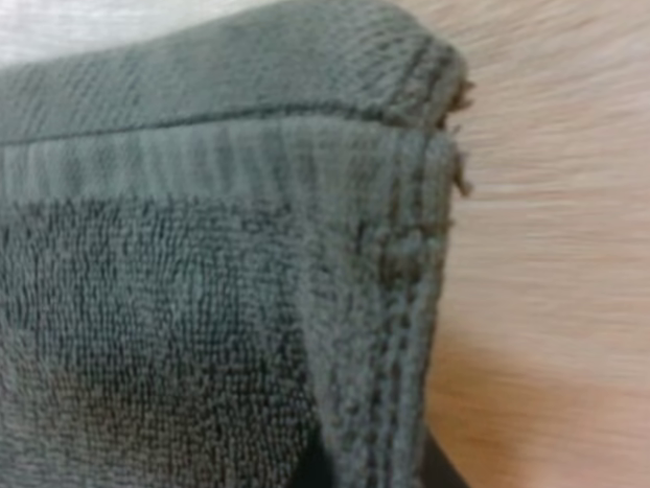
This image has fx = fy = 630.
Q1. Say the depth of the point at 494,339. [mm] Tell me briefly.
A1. Roughly 169 millimetres.

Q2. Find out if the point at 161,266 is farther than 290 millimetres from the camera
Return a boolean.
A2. false

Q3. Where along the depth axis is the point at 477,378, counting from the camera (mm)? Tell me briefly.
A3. Roughly 171 millimetres from the viewpoint.

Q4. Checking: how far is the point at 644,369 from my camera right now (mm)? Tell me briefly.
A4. Estimated at 168 millimetres.

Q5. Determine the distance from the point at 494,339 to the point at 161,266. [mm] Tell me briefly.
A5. ~88 millimetres

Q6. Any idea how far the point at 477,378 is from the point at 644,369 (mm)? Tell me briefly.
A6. 44 millimetres or so.

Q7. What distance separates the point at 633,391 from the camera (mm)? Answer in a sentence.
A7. Its depth is about 169 millimetres.

